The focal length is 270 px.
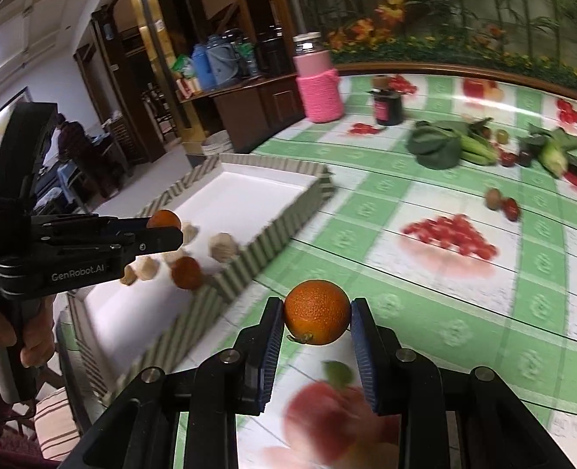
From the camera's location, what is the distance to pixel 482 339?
14.2 centimetres

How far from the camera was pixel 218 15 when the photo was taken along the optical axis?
156.4 centimetres

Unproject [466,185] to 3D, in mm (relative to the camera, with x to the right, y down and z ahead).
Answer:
(208, -59, 261)

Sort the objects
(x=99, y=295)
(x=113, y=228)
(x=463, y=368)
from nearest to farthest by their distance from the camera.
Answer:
1. (x=463, y=368)
2. (x=113, y=228)
3. (x=99, y=295)

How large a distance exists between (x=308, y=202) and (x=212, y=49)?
1.561 metres

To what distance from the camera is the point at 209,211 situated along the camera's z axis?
36.1cm

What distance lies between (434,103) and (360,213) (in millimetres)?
372

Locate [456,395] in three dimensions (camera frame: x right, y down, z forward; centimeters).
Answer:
(4.7, 4.7, 5.6)

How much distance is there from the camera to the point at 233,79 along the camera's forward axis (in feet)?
4.704

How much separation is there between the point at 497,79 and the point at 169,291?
1.264 meters

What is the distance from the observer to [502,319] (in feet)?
0.478

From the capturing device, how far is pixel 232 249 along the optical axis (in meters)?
0.273

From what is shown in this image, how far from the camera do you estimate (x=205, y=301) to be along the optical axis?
20.6 centimetres

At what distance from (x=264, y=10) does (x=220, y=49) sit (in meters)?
0.366

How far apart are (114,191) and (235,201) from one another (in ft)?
11.771

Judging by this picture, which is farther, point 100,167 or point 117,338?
point 100,167

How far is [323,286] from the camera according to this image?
11.6 centimetres

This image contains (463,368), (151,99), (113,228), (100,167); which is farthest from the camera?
(151,99)

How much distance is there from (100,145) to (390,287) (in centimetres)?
399.9

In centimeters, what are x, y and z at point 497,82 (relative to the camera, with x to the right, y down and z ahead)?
(39.3, -29.9, 33.4)

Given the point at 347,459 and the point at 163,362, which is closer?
the point at 347,459

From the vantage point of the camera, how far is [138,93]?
295.7cm

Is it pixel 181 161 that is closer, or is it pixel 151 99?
pixel 181 161
